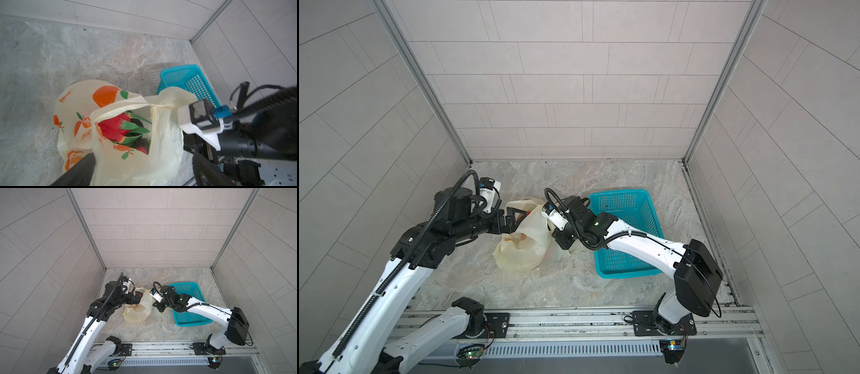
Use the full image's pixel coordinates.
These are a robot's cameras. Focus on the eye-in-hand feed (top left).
left/right distance from the fingertips to the fruits seen at (126,133)
(in centimeters) A rough figure will do. Answer in JSON. Use signs: + is left. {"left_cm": 5}
Approach-axis distance from fingertips to the fruits seen at (126,133), please. (in centimeters) A rough figure will do. Answer in JSON. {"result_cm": 13}
